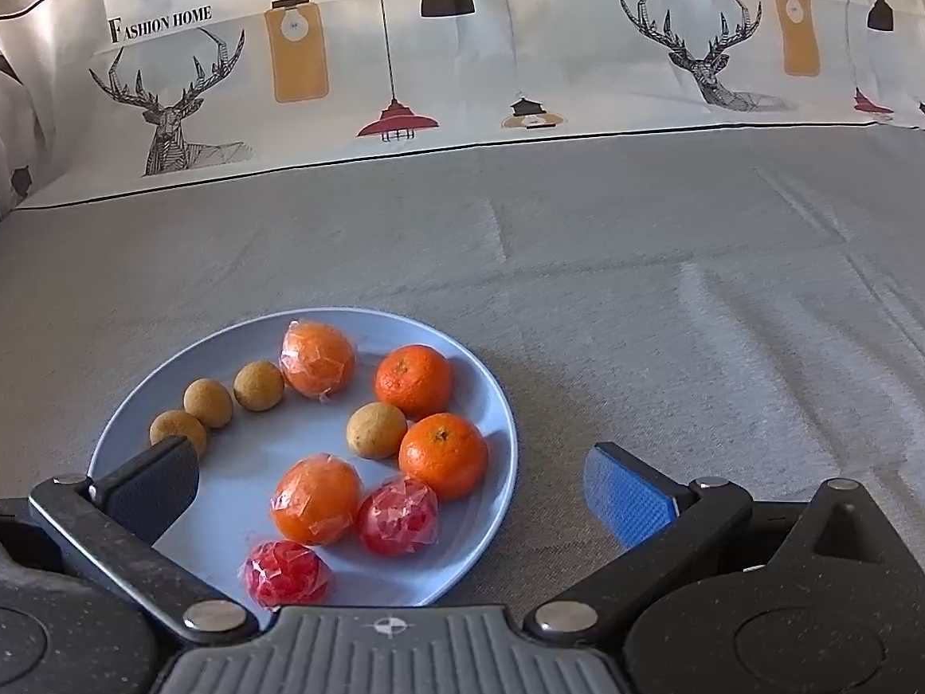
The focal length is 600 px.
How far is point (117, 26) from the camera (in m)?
0.58
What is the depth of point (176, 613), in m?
0.06
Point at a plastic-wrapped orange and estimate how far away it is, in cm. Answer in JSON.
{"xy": [315, 360], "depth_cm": 29.2}
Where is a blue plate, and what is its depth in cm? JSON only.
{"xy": [248, 453], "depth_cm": 28.4}
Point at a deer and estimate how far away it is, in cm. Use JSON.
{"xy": [169, 151], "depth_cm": 60.5}
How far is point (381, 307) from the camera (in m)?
0.37
